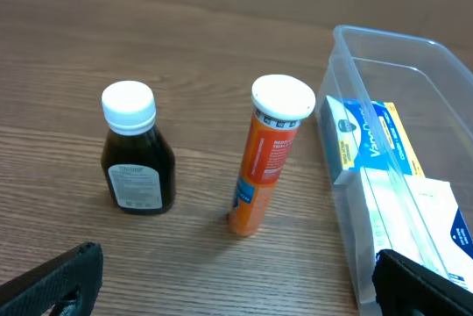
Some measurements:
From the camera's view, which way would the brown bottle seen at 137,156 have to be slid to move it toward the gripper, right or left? right
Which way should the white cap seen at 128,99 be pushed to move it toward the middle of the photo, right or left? right
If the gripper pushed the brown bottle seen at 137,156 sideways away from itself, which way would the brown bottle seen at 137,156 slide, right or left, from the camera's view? left
